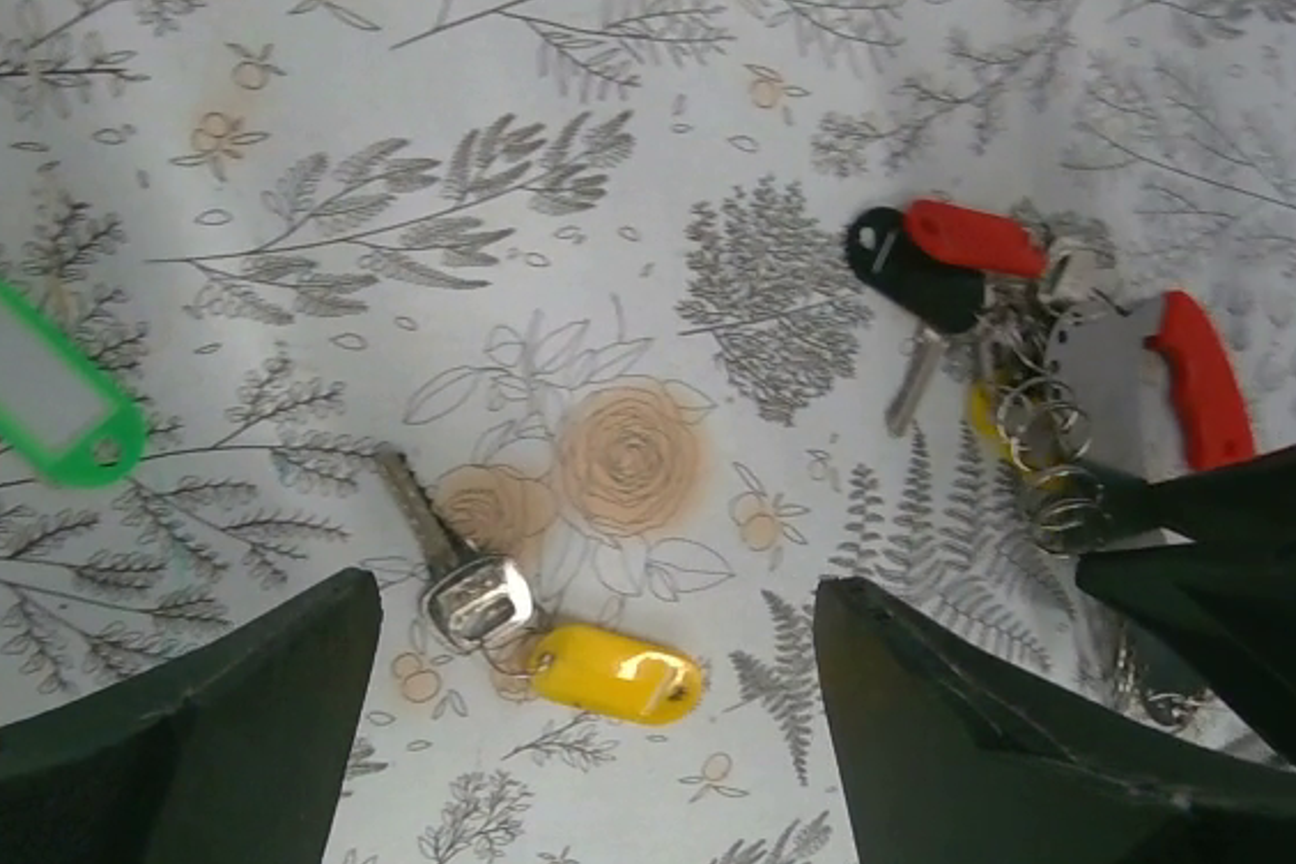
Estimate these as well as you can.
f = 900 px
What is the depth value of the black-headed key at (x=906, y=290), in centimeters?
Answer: 25 centimeters.
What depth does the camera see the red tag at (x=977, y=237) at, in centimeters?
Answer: That's 25 centimeters.
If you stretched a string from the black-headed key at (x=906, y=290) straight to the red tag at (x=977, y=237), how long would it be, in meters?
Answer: Straight line: 0.03 meters.
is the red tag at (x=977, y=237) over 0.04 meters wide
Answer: Nope
